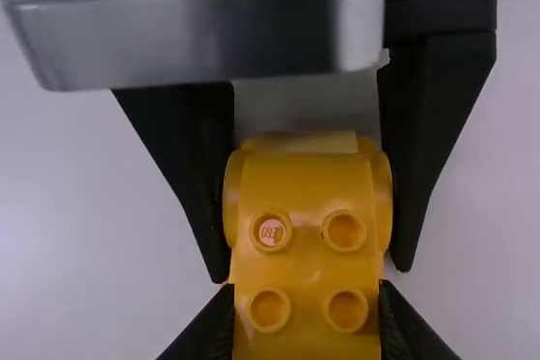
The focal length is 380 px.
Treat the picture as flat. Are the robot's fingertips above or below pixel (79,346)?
above
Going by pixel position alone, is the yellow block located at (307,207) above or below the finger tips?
above
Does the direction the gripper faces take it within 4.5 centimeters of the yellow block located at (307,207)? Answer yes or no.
yes
